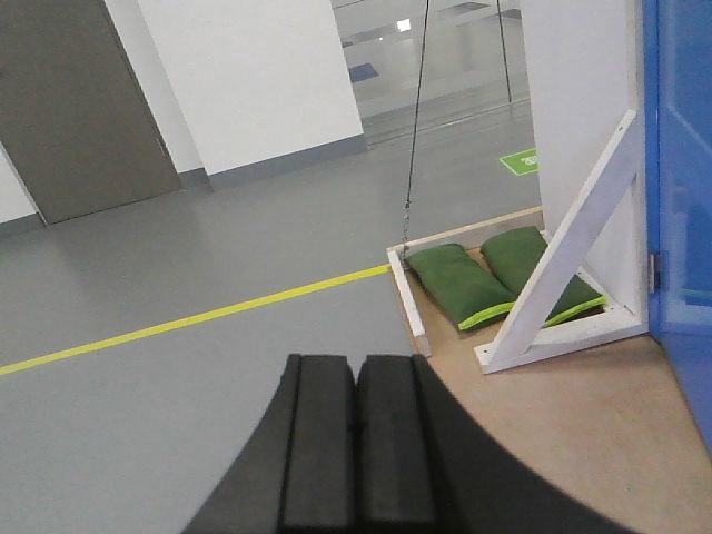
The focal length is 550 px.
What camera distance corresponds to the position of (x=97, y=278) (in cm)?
260.0

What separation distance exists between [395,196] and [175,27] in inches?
59.50

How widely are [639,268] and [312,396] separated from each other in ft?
4.407

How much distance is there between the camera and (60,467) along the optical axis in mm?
1496

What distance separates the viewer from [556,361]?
1.333 m

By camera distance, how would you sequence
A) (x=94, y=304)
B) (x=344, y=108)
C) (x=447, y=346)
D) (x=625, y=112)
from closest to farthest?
1. (x=625, y=112)
2. (x=447, y=346)
3. (x=94, y=304)
4. (x=344, y=108)

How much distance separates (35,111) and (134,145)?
57.3 centimetres

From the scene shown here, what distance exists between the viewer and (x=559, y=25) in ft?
4.370

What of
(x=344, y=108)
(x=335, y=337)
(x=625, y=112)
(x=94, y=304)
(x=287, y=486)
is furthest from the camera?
(x=344, y=108)

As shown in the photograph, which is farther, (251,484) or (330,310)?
(330,310)

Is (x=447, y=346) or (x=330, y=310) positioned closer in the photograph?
(x=447, y=346)

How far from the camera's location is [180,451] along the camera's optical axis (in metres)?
1.428

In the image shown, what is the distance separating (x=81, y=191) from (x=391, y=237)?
2313 millimetres

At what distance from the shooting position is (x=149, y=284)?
2394mm

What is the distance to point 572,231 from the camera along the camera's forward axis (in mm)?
1203

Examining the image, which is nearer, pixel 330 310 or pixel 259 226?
pixel 330 310

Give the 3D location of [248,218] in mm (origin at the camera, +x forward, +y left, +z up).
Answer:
(2762, 555, 156)

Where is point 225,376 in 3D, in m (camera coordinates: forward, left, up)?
(1.658, 0.403, -0.385)

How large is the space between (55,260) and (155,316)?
4.017ft

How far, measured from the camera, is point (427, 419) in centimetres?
9.4

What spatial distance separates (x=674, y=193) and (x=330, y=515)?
1141mm

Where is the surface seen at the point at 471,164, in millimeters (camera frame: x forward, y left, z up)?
(2656, -546, 414)

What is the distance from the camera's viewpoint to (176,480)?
1.342 m
